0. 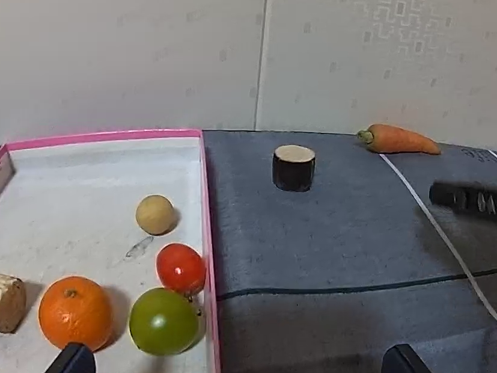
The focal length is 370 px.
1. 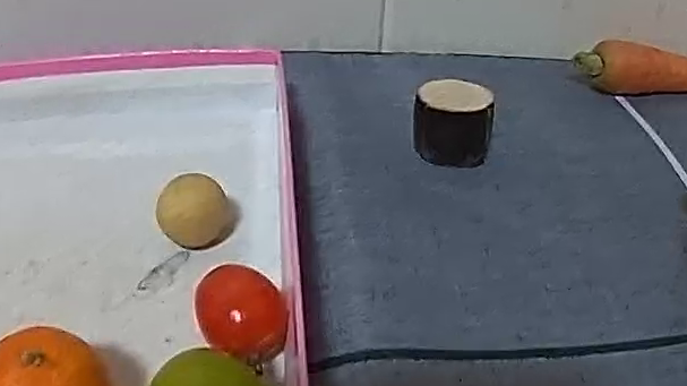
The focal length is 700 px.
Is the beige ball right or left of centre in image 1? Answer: Left.
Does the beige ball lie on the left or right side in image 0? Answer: Left.
